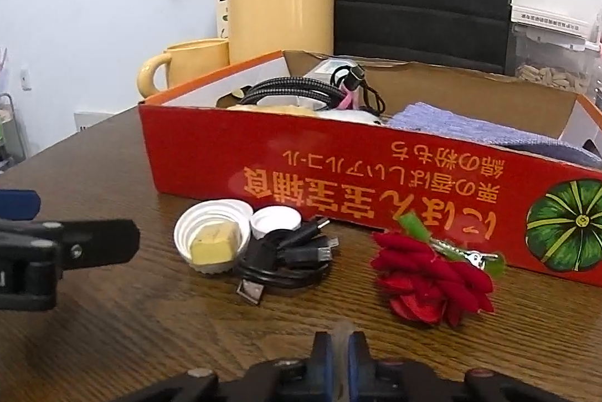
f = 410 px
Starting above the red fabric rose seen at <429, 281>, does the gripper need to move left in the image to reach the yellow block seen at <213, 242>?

yes

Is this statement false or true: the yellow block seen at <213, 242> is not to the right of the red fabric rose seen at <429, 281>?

true

